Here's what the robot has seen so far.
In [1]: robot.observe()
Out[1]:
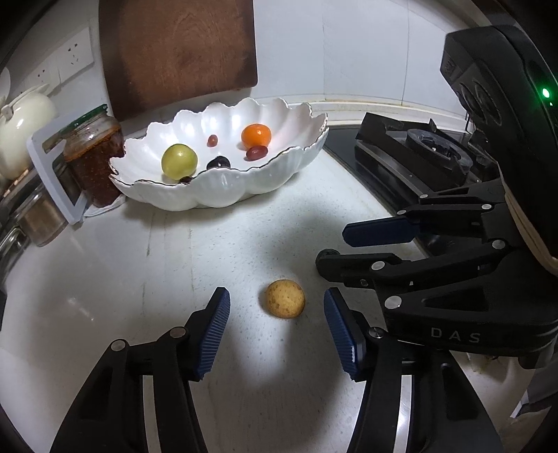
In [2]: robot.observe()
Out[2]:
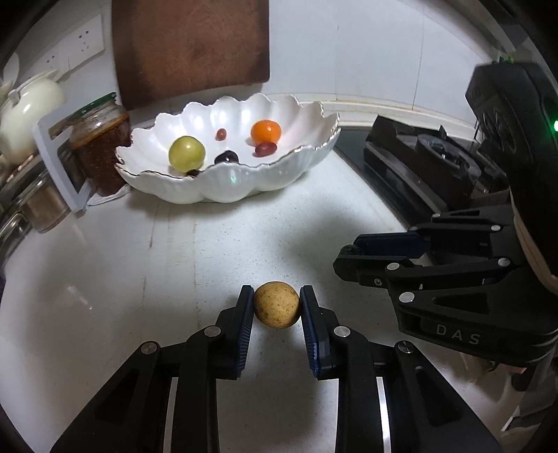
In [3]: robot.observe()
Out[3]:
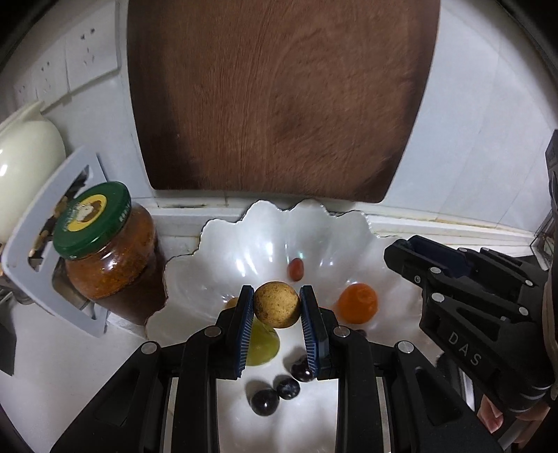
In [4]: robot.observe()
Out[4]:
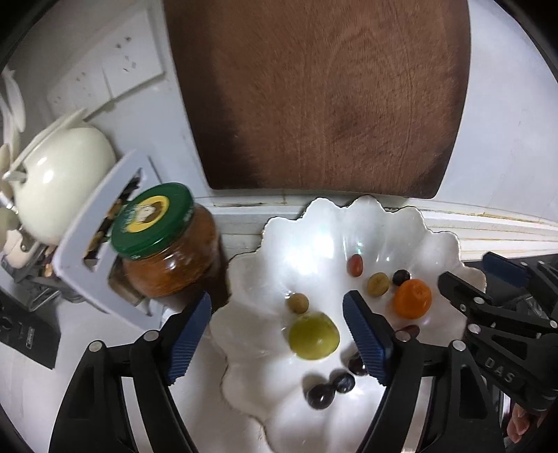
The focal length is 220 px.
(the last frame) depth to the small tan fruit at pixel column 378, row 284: 21 cm
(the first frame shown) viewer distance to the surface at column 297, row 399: 10 cm
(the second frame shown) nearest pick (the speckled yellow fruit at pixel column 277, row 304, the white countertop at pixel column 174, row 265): the speckled yellow fruit
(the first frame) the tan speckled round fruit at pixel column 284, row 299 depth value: 13 cm
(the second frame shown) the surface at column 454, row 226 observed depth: 10 cm
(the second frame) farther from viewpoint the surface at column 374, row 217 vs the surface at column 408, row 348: the surface at column 374, row 217
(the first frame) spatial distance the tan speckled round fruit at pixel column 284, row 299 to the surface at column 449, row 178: 21 cm
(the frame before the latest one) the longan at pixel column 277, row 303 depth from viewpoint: 10 cm
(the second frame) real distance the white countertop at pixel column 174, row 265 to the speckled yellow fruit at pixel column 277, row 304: 11 cm
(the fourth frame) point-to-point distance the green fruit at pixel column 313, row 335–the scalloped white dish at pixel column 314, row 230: 12 cm
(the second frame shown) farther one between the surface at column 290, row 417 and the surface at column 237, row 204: the surface at column 237, row 204
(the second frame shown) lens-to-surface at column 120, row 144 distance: 21 cm
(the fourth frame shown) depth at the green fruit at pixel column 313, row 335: 17 cm
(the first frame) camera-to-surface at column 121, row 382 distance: 4 cm
